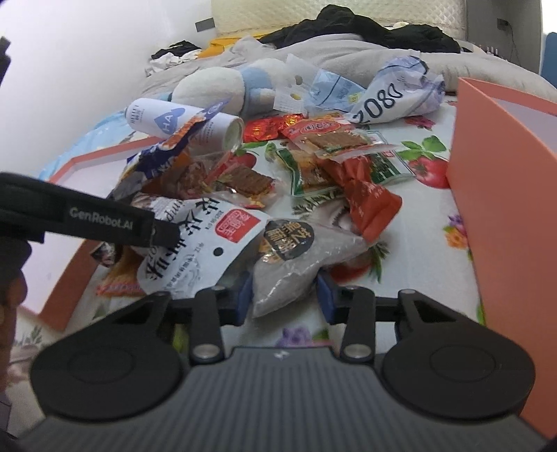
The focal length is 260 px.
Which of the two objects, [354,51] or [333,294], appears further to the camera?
[354,51]

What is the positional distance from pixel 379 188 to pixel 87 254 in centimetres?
28.1

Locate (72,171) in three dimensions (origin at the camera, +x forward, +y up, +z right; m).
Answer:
(0.437, 0.099, -0.477)

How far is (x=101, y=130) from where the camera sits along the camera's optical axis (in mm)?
676

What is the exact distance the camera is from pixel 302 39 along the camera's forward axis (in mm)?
688

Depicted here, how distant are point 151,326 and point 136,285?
154mm

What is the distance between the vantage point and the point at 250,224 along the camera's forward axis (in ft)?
0.569

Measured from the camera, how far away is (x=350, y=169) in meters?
0.220

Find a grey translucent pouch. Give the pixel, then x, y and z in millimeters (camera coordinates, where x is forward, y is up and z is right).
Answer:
[299,264], at (138, -27, 9)

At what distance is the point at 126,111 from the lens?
353mm

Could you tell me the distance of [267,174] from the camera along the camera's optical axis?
0.300 m

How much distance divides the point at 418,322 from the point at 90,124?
1.646m

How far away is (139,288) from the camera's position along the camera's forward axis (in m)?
0.184

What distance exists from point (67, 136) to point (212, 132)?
4.225 feet

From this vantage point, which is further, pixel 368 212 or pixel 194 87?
pixel 194 87

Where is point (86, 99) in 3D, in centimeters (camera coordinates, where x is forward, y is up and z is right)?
(104.3, 65.9, -111.8)

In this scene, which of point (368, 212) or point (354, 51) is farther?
point (354, 51)

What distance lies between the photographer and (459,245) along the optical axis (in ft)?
0.594
